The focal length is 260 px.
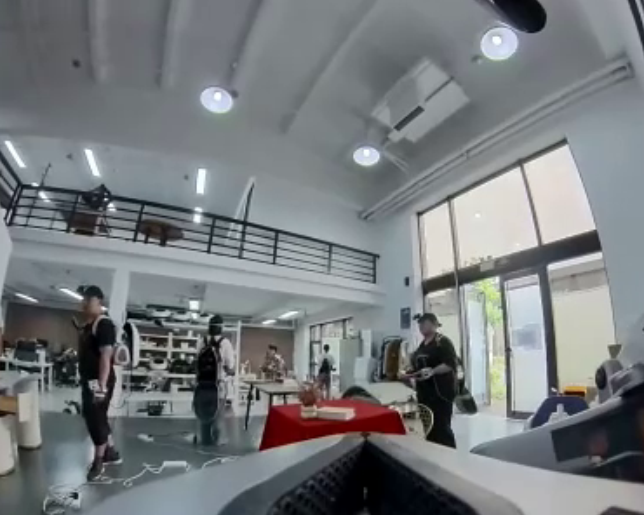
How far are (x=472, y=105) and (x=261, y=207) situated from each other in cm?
483.3

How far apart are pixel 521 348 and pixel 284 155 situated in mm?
6339

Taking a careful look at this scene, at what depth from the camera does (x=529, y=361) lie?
122.22 inches

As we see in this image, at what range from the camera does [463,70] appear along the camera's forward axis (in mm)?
3841

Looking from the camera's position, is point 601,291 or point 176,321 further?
point 176,321

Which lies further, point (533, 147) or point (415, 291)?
point (415, 291)

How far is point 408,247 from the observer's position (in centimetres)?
579.0

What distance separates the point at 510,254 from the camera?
3.822 metres

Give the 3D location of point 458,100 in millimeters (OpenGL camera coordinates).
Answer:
(2220, 2803, -3944)

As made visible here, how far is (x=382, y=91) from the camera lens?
4.938m

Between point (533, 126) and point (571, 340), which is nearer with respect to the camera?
point (571, 340)

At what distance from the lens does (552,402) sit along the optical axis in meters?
1.214

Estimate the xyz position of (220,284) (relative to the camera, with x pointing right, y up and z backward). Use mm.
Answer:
(-1910, -467, -4855)

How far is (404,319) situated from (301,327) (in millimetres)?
3513

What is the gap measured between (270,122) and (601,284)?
6.961 m

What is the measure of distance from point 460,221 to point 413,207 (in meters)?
1.283

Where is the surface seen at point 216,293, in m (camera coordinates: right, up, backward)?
(-2.317, -0.732, -5.653)

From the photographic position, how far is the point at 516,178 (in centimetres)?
405.8

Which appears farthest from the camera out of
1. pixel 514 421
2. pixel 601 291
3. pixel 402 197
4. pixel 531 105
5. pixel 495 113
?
pixel 402 197

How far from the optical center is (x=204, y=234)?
5.104m

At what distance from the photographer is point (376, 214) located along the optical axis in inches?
265.61

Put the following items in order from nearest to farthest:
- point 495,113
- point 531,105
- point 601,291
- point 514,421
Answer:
1. point 601,291
2. point 514,421
3. point 531,105
4. point 495,113

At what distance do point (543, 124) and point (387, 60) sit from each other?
2.970 meters
